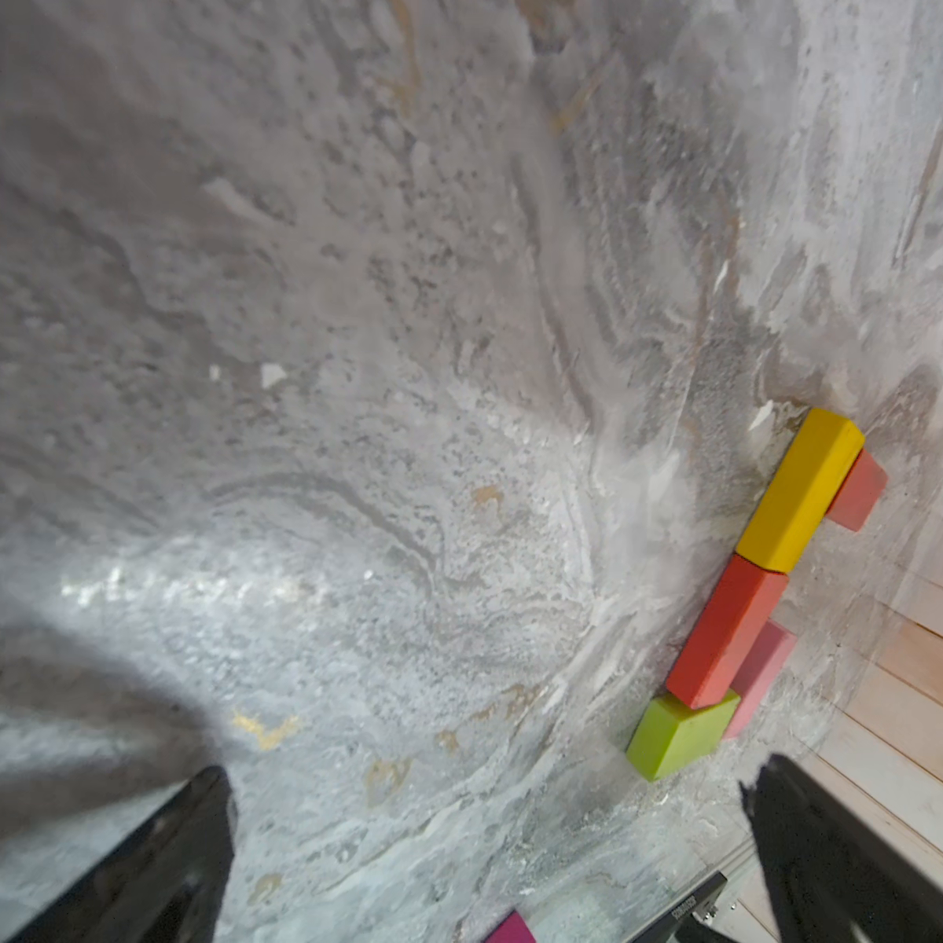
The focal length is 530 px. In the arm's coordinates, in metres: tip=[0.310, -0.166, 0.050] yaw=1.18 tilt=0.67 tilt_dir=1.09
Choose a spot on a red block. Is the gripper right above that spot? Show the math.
Red block: pixel (725, 633)
Where the gripper would land: (401, 659)
Offset right in the image ≈ 0.130 m
Offset up in the image ≈ -0.062 m (measured in the arm's xy plane; from this camera angle, the point appears above the landing spot)
Image right, in the arm's axes = (cos(yaw), sin(yaw)) = (cos(1.18), sin(1.18)) = (0.381, 0.925)
Image up, in the arm's axes = (-sin(yaw), cos(yaw)) = (-0.925, 0.381)
Move = offset right × image right + offset up × image up = 0.130 × (0.381, 0.925) + (-0.062) × (-0.925, 0.381) = (0.107, 0.097) m
Goal = tip + move = (0.310, -0.166) + (0.107, 0.097) = (0.417, -0.069) m
Distance to move = √(0.107² + 0.097²) = 0.144 m
Lined up (within 0.02 m)? 0.144 ≥ 0.02, so no
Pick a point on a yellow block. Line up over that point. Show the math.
Yellow block: pixel (799, 490)
Where the gripper would land: (401, 659)
Offset right in the image ≈ 0.158 m
Offset up in the image ≈ -0.010 m (measured in the arm's xy plane; from this camera angle, the point appears above the landing spot)
Image right, in the arm's axes = (cos(yaw), sin(yaw)) = (cos(1.18), sin(1.18)) = (0.381, 0.925)
Image up, in the arm's axes = (-sin(yaw), cos(yaw)) = (-0.925, 0.381)
Move = offset right × image right + offset up × image up = 0.158 × (0.381, 0.925) + (-0.010) × (-0.925, 0.381) = (0.069, 0.142) m
Goal = tip + move = (0.310, -0.166) + (0.069, 0.142) = (0.379, -0.024) m
Distance to move = √(0.069² + 0.142²) = 0.158 m
Already lined up (within 0.02 m)? 0.158 ≥ 0.02, so no
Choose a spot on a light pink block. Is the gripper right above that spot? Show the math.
Light pink block: pixel (764, 677)
Where the gripper would land: (401, 659)
Offset right in the image ≈ 0.179 m
Offset up in the image ≈ -0.115 m
Image right, in the arm's axes = (cos(yaw), sin(yaw)) = (cos(1.18), sin(1.18)) = (0.381, 0.925)
Image up, in the arm's axes = (-sin(yaw), cos(yaw)) = (-0.925, 0.381)
Move = offset right × image right + offset up × image up = 0.179 × (0.381, 0.925) + (-0.115) × (-0.925, 0.381) = (0.175, 0.122) m
Goal = tip + move = (0.310, -0.166) + (0.175, 0.122) = (0.485, -0.044) m
Distance to move = √(0.175² + 0.122²) = 0.213 m
Lined up (within 0.02 m)? 0.213 ≥ 0.02, so no
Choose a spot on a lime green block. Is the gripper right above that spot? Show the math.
Lime green block: pixel (681, 735)
Where the gripper would land: (401, 659)
Offset right in the image ≈ 0.113 m
Offset up in the image ≈ -0.104 m
Image right, in the arm's axes = (cos(yaw), sin(yaw)) = (cos(1.18), sin(1.18)) = (0.381, 0.925)
Image up, in the arm's axes = (-sin(yaw), cos(yaw)) = (-0.925, 0.381)
Move = offset right × image right + offset up × image up = 0.113 × (0.381, 0.925) + (-0.104) × (-0.925, 0.381) = (0.139, 0.065) m
Goal = tip + move = (0.310, -0.166) + (0.139, 0.065) = (0.449, -0.101) m
Distance to move = √(0.139² + 0.065²) = 0.153 m
Lined up (within 0.02 m)? 0.153 ≥ 0.02, so no
